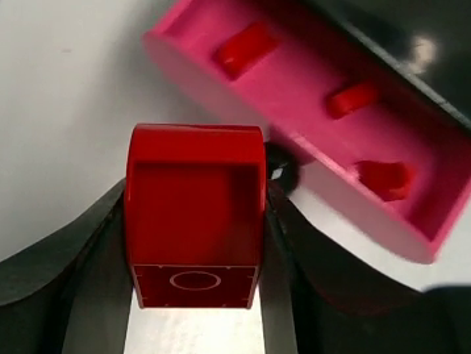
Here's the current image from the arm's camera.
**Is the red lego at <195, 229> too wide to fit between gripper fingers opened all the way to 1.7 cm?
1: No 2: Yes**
2: Yes

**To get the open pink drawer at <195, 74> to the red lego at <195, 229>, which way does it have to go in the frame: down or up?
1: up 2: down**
2: down

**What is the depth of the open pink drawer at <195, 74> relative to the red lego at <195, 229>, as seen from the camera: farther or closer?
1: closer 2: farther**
2: farther

